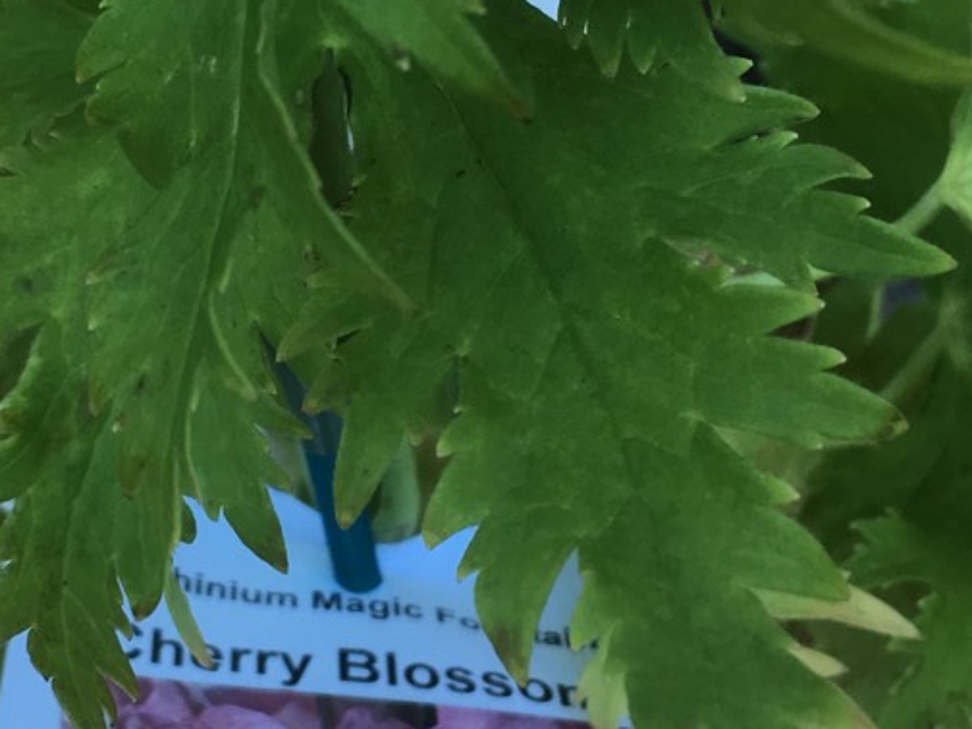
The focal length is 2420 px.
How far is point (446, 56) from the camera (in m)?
0.149
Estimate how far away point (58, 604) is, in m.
0.170
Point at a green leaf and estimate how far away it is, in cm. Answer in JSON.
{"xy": [616, 388], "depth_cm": 16.9}
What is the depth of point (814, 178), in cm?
17.1
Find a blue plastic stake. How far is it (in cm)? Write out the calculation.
Location: (323, 477)
Endpoints: (284, 365), (363, 593)
Span in pixels = √((363 - 284)² + (593 - 365)²) = 241 px
Physical span ≈ 2.1 cm
Distance from the camera = focal length · physical span / span in pixels = 2420 · 2.1 / 241 = 21.1 cm
